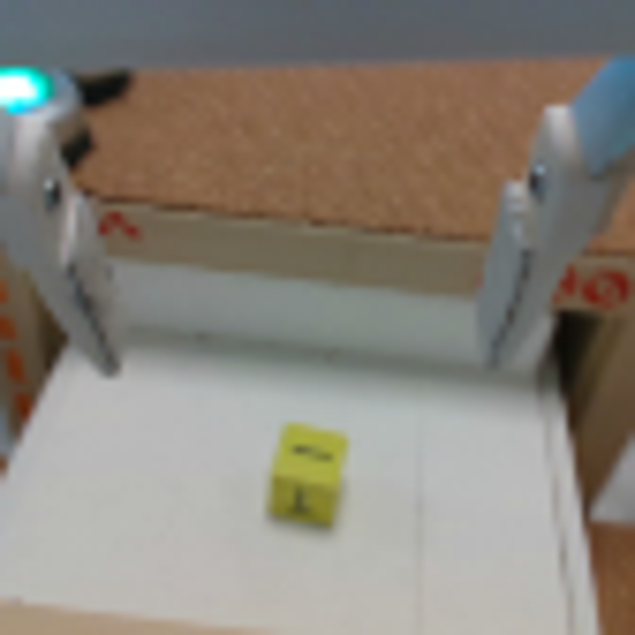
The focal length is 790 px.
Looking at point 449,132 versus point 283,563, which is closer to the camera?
point 283,563

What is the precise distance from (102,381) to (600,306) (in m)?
0.28

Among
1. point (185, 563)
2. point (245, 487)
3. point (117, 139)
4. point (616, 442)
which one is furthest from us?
point (616, 442)

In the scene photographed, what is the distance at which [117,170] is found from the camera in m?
0.44

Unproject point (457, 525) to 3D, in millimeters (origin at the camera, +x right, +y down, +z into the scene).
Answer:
(68, 106, 411)

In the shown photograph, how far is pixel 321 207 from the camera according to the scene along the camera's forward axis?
1.397 feet

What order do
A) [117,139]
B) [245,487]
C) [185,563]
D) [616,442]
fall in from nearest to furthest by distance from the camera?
[185,563] → [245,487] → [117,139] → [616,442]

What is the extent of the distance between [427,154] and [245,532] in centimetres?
23.7

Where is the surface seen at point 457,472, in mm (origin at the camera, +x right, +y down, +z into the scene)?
(72, 84, 435)

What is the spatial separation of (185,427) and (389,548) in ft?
0.43

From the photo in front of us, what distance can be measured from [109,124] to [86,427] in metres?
0.18

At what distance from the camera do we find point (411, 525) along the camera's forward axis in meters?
0.41

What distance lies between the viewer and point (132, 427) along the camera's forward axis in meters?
0.45

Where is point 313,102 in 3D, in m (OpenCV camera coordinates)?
(-0.007, -0.141, 0.514)

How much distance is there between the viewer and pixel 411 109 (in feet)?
1.67

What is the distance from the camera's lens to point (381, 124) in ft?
1.62

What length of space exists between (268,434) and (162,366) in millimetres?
82

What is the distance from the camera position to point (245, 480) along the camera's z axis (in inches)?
16.68

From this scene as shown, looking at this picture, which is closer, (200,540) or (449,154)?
(200,540)

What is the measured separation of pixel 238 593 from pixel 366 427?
0.12 m

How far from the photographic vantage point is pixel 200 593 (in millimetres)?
376

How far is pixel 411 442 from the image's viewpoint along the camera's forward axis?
0.45m

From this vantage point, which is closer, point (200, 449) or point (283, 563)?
point (283, 563)
